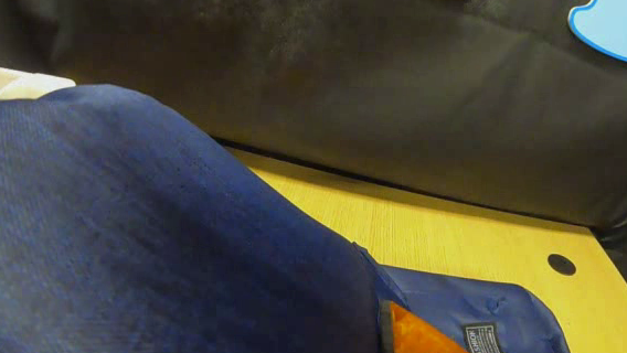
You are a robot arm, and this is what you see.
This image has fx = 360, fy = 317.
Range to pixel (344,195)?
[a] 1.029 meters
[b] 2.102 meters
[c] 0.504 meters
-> c
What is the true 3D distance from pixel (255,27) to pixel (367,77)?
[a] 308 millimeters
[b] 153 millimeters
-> b
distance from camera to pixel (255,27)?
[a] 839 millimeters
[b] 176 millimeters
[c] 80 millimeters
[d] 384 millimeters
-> d
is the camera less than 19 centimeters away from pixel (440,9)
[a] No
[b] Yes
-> a
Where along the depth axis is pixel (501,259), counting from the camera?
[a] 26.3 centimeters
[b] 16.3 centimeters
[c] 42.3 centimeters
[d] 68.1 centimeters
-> c
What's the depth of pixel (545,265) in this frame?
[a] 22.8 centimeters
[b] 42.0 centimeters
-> b
